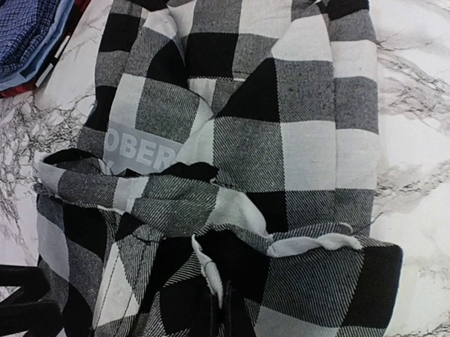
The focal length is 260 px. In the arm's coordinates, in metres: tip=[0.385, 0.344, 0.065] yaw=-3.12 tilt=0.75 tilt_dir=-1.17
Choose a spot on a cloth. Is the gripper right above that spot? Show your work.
Cloth: pixel (209, 201)
Spot straight below the gripper: (241, 281)
Error right in the image: about -0.003 m
Error up in the image: about 0.044 m
Image right, in the arm's axes = (cos(yaw), sin(yaw)) = (cos(-3.12), sin(-3.12)) = (-1.000, -0.022)
Image up, in the arm's axes = (-sin(yaw), cos(yaw)) = (0.022, -1.000)
Move = error right * image right + error up * image up = -0.003 * (-1.000, -0.022) + 0.044 * (0.022, -1.000) = (0.004, -0.044) m
Target = tip + move = (0.385, 0.344) + (0.004, -0.044) = (0.389, 0.300) m
Length of the move = sqrt(0.004^2 + (-0.044)^2) = 0.044 m
Lined up (within 0.02 m)? 0.044 >= 0.02, so no
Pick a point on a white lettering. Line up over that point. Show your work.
White lettering: pixel (130, 141)
Spot straight below the gripper: (241, 281)
Error right in the image: about -0.066 m
Error up in the image: about 0.089 m
Image right, in the arm's axes = (cos(yaw), sin(yaw)) = (cos(-3.12), sin(-3.12)) = (-1.000, -0.022)
Image up, in the arm's axes = (-sin(yaw), cos(yaw)) = (0.022, -1.000)
Move = error right * image right + error up * image up = -0.066 * (-1.000, -0.022) + 0.089 * (0.022, -1.000) = (0.068, -0.088) m
Target = tip + move = (0.385, 0.344) + (0.068, -0.088) = (0.453, 0.256) m
Length of the move = sqrt(0.068^2 + (-0.088)^2) = 0.111 m
Already lined up (within 0.02 m)? 0.111 >= 0.02, so no
